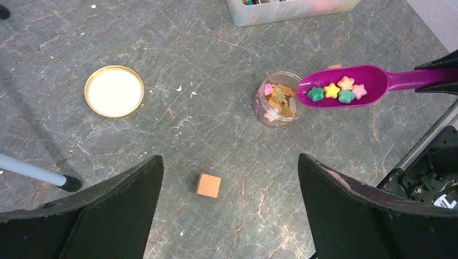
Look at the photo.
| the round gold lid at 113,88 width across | 86 mm |
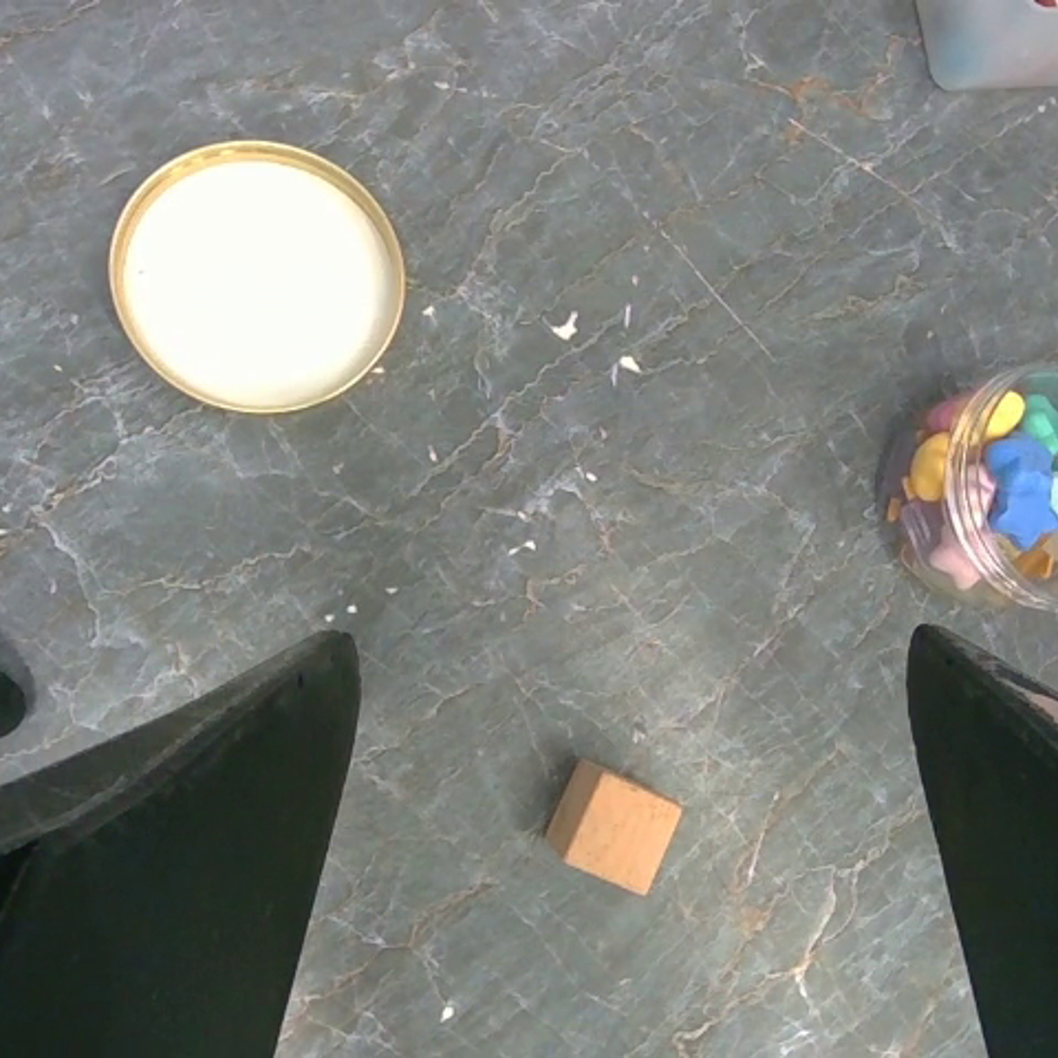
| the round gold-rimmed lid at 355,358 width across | 87 mm |
